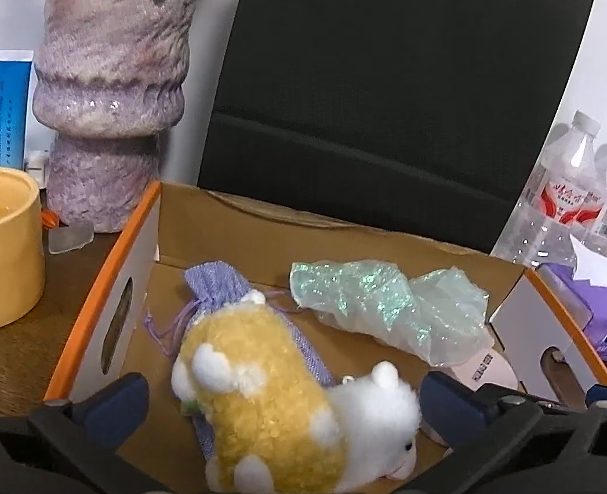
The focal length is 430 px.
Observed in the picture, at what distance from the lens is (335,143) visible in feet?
1.014

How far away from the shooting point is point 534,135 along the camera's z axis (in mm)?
302

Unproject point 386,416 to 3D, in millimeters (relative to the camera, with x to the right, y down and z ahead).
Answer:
(42, 84, 203)

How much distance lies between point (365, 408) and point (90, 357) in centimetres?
13.3

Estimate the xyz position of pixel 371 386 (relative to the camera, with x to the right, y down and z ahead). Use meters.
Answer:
(0.035, 0.071, 0.213)

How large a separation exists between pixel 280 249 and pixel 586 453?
284 millimetres

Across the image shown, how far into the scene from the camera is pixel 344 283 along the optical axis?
0.928ft

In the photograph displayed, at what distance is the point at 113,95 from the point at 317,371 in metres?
0.242

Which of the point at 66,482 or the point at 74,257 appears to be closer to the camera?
the point at 66,482

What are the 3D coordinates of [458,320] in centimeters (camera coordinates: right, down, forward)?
(9.3, 4.3, 24.4)

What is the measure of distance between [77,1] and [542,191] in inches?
18.24

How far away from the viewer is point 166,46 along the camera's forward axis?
0.290 metres

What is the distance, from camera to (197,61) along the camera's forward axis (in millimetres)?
376

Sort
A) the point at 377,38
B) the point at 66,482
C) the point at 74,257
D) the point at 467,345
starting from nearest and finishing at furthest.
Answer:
the point at 66,482
the point at 467,345
the point at 377,38
the point at 74,257

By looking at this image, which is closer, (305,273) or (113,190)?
(305,273)

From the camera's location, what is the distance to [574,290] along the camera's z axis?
0.368 m

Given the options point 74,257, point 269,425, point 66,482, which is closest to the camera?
point 66,482

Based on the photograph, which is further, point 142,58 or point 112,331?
point 142,58

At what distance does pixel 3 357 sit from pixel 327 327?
0.231 meters

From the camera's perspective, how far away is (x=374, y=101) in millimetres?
294

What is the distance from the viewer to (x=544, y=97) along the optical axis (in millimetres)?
286

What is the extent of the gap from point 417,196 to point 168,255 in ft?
0.653

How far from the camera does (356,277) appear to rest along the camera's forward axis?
27.9 centimetres
